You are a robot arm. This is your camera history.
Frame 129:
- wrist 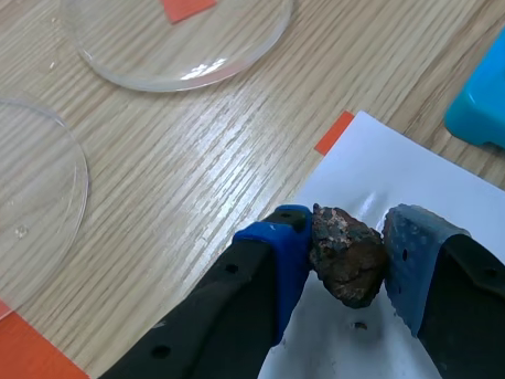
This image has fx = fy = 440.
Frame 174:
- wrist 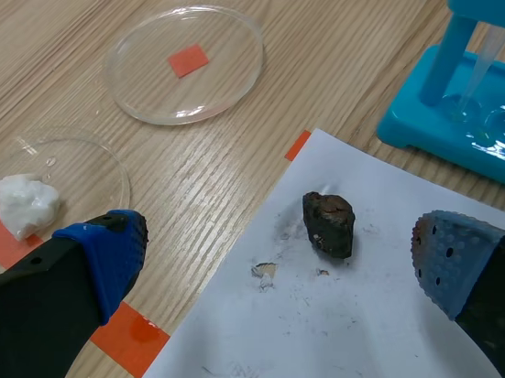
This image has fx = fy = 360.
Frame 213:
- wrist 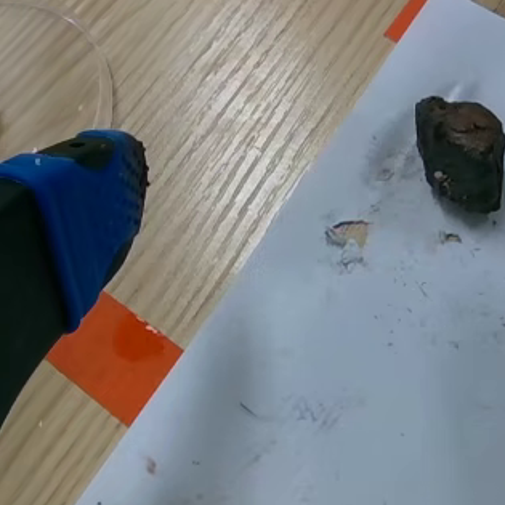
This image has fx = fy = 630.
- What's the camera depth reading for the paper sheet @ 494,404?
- 130 millimeters
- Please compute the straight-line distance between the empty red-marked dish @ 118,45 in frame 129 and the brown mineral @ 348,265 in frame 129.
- 126 millimeters
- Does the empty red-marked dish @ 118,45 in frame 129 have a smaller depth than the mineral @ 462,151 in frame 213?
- no
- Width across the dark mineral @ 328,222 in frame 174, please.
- 19 millimeters
